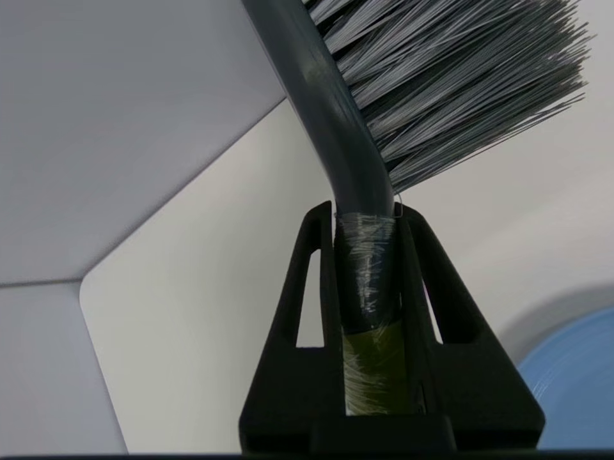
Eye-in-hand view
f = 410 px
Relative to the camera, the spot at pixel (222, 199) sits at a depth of 0.384 m.
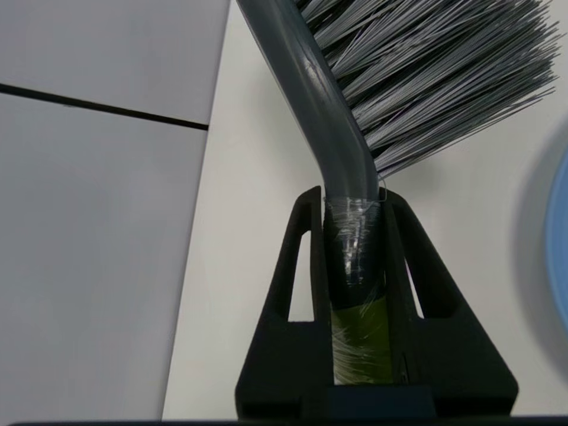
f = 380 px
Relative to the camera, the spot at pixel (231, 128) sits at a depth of 0.310 m.
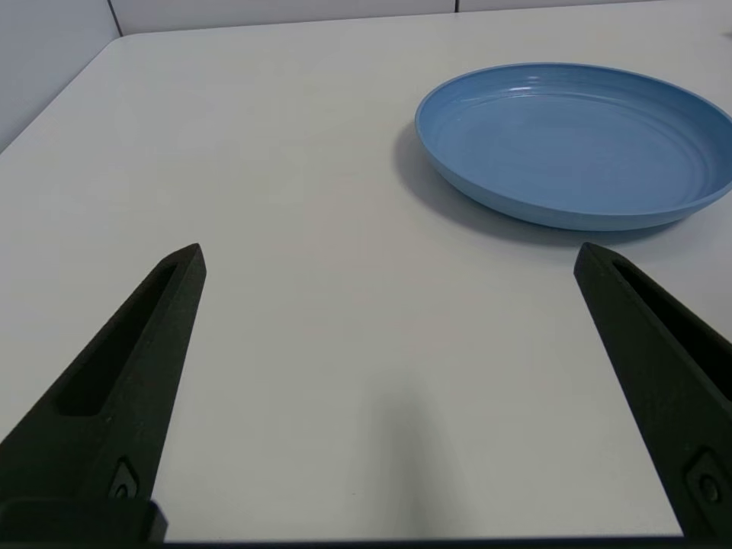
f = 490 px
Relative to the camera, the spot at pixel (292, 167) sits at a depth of 0.347 m.
